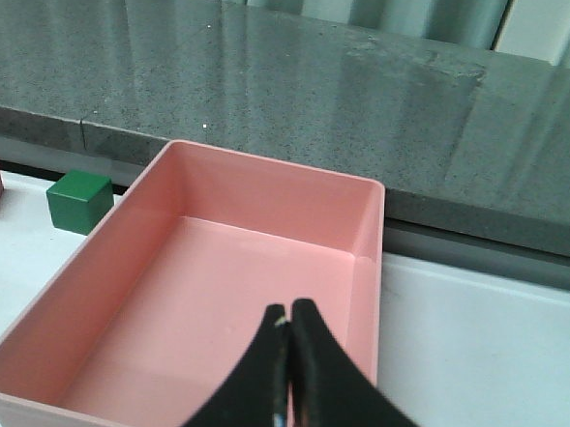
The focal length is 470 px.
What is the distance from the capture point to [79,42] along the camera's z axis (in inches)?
28.38

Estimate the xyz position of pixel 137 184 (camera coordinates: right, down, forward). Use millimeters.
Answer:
(-137, -28, 445)

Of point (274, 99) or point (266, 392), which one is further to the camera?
point (274, 99)

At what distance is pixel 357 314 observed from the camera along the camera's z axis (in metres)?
0.424

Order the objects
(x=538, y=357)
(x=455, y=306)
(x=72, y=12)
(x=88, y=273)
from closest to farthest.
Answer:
(x=88, y=273), (x=538, y=357), (x=455, y=306), (x=72, y=12)

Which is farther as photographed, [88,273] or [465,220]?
[465,220]

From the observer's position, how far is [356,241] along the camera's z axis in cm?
53.3

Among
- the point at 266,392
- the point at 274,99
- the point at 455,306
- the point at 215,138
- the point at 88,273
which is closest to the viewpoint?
the point at 266,392

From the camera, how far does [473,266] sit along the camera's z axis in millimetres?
546

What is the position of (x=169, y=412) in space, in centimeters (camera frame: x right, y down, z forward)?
(-8.8, 15.4, 37.0)

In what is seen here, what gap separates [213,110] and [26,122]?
0.692ft

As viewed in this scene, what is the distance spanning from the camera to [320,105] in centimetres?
65.2

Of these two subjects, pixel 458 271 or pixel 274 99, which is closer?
pixel 458 271

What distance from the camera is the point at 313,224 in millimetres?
534

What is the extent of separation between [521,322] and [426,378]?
0.460 ft

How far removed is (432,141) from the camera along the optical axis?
602 mm

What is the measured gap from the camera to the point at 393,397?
40.7 cm

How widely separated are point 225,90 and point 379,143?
22.7 cm

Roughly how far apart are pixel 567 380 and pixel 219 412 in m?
0.474

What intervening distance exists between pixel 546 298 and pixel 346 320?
0.237 metres

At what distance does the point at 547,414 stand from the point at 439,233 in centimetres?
20.1

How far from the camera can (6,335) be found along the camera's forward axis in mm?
303

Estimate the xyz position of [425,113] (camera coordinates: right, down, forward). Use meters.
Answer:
(0.200, -0.143, 0.672)
